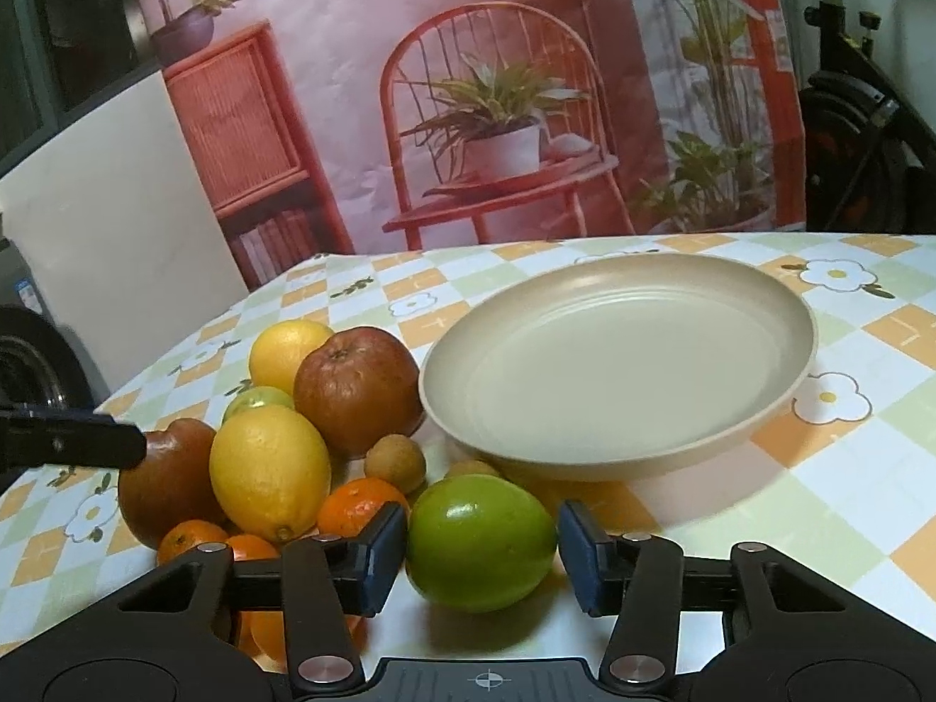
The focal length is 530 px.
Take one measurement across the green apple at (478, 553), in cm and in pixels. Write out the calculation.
True span ~ 3.8 cm
Edges: (471, 611), (490, 475)
Apparent span = sqrt((490 - 471)**2 + (611 - 475)**2) = 137 px
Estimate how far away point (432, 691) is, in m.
0.055
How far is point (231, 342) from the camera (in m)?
0.492
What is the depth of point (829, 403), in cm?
19.8
